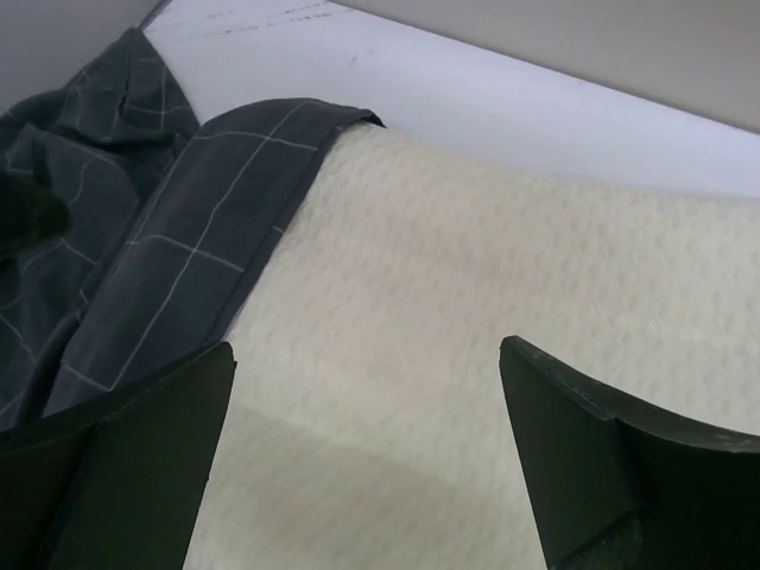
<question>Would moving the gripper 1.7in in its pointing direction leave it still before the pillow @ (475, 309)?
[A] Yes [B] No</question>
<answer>A</answer>
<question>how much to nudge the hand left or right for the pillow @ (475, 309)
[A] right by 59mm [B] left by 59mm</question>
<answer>A</answer>
